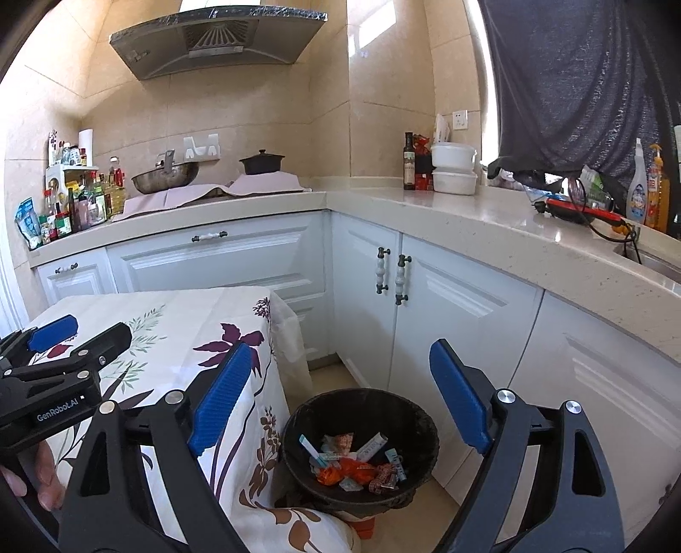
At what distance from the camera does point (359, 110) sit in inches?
34.54

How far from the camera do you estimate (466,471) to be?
422 mm

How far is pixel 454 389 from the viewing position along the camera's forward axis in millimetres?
91

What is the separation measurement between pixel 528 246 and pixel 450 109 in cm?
98.5

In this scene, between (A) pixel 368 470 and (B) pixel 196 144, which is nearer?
(A) pixel 368 470

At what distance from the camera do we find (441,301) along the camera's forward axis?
0.483 meters

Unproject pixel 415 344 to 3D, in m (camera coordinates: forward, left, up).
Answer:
(0.582, -0.172, -0.164)

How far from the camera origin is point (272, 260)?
874 mm

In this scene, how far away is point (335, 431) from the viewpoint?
494 mm

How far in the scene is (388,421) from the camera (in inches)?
18.87

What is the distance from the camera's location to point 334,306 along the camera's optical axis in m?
1.030

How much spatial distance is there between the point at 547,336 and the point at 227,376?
38.5 centimetres

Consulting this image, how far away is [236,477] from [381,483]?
1.107ft

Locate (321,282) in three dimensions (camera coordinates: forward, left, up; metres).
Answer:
(0.987, 0.076, -0.030)

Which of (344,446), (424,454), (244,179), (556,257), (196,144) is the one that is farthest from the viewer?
(196,144)

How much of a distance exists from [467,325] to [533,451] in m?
0.279

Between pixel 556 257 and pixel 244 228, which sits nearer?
pixel 556 257
